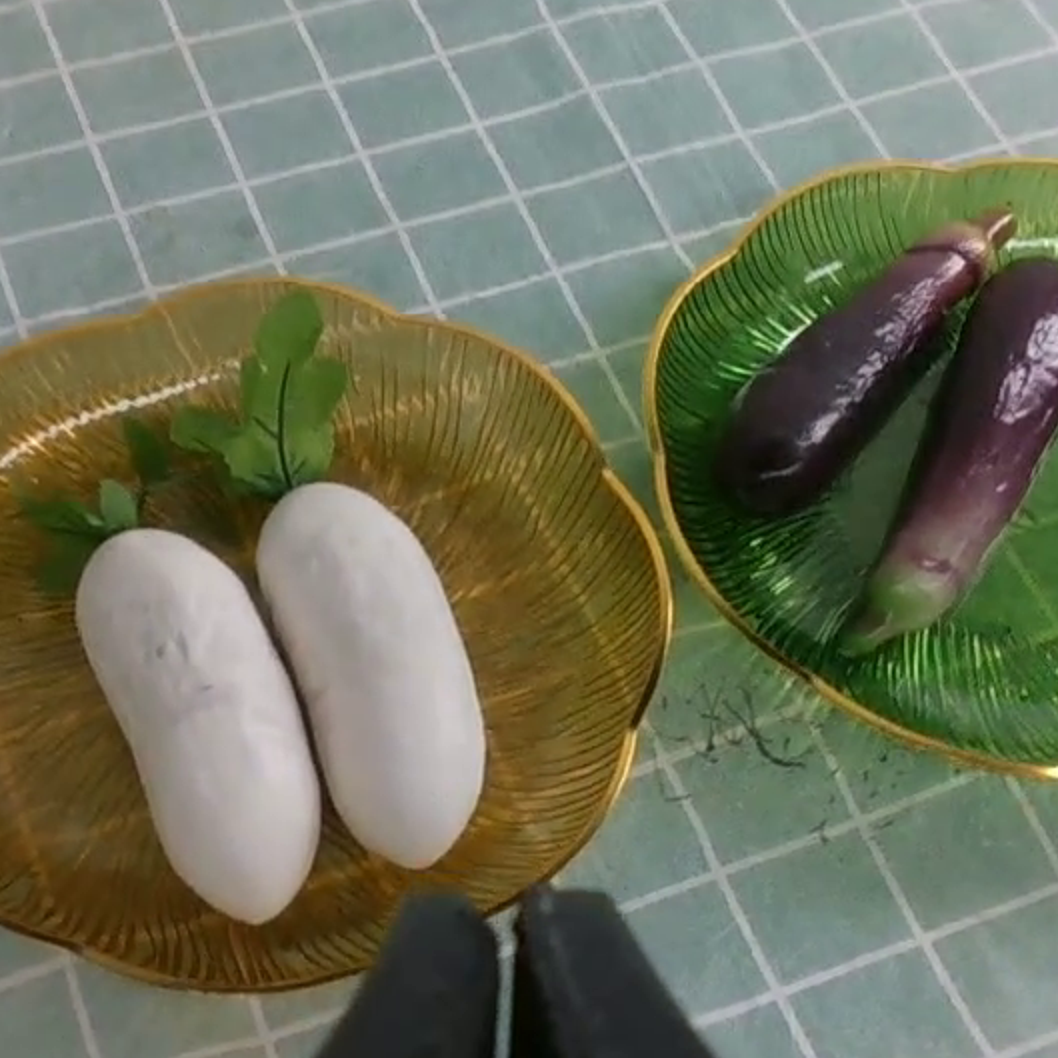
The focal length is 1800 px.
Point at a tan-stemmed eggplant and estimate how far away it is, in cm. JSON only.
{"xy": [815, 407], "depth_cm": 58.3}
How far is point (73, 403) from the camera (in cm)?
58.0
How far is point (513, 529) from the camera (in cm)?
59.5
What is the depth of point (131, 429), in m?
0.59
